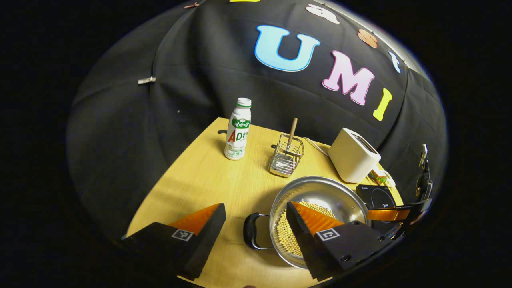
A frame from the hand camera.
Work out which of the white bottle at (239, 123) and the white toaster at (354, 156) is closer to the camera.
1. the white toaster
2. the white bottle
2
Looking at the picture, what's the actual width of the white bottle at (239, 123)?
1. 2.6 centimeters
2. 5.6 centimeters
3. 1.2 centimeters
2
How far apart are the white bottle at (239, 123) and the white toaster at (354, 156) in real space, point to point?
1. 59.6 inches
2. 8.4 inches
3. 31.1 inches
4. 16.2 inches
4
